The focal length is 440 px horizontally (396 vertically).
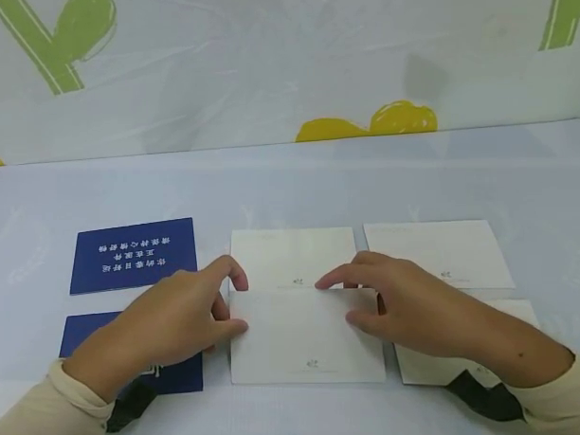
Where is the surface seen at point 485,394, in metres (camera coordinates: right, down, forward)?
(0.157, 0.160, 0.408)

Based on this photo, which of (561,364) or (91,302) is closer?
(561,364)

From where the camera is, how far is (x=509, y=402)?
407 millimetres

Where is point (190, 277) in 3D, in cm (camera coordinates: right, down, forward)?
(-8.7, 5.8, 38.6)

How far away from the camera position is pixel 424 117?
0.645 meters

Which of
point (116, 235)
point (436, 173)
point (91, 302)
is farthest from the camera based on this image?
point (436, 173)

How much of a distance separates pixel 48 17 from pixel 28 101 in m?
0.128

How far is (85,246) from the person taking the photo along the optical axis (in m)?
0.511

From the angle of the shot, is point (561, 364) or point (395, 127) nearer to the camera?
point (561, 364)

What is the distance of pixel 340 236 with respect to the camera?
1.765 ft

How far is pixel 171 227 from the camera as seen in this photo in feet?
1.741

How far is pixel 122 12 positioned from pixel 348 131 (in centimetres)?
34.7

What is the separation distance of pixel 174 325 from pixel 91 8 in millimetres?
382

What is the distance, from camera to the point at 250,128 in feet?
1.973

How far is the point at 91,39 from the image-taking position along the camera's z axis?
1.540 feet

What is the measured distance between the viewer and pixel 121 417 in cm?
36.6

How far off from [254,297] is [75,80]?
0.360 m

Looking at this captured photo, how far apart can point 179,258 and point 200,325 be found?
146 mm

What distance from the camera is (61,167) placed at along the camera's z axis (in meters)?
0.592

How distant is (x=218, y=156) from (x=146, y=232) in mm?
160

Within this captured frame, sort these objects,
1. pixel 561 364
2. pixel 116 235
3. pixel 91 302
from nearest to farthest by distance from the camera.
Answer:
pixel 561 364 < pixel 91 302 < pixel 116 235

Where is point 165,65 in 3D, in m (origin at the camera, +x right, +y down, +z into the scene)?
(-0.151, -0.206, 0.511)
